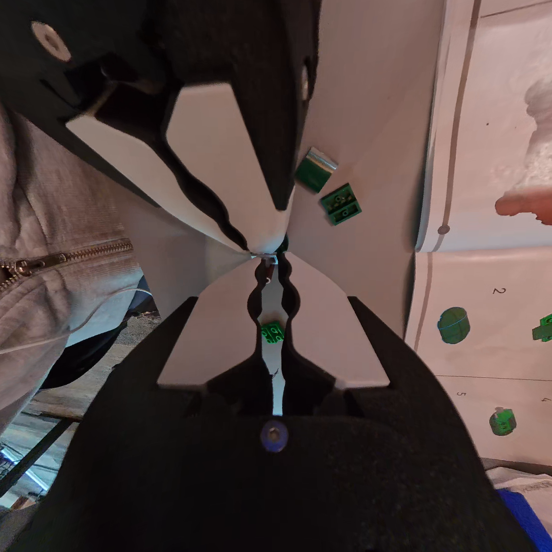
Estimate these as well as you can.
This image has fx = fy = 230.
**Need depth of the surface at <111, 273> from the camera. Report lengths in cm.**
20.6 cm

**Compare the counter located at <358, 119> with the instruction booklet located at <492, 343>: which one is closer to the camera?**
the counter

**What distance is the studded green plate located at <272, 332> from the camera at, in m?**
0.177 m

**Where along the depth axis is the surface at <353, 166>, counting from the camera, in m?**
0.118 m

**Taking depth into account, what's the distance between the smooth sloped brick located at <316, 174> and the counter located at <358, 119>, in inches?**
1.2 in

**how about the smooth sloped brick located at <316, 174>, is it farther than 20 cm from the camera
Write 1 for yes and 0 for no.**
0

